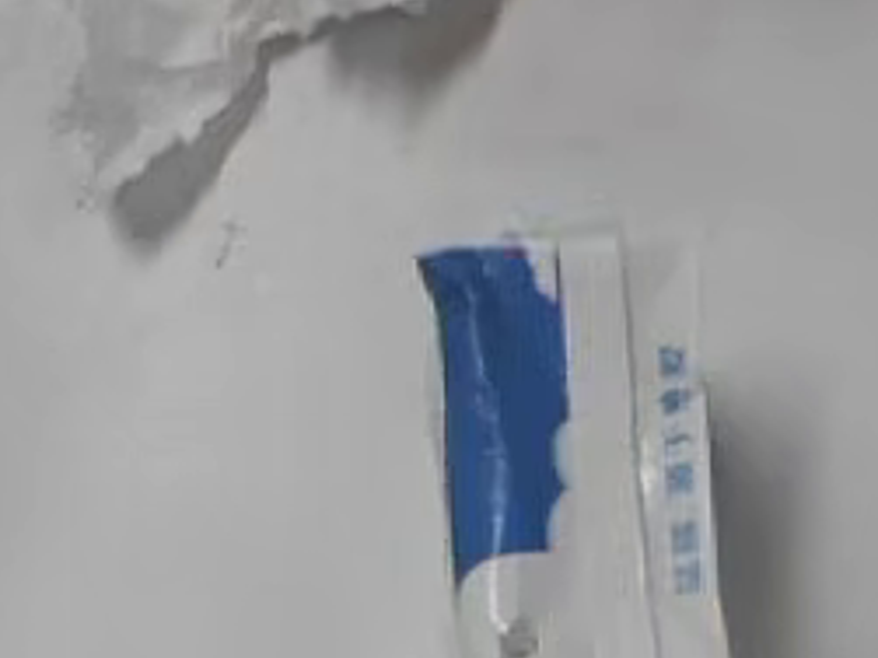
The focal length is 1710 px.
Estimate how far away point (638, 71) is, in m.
0.318
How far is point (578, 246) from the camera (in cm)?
21.6
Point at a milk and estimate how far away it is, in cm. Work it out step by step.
Position in the image: (575, 498)
Edge pixels: (444, 511), (712, 483)
Size in the image = √((712 - 444)² + (511 - 483)²) = 269 px
Physical size ≈ 3.4 cm
Depth = focal length × physical size / size in the image = 1710 × 3.4 / 269 = 21.6 cm
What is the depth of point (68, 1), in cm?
30.0
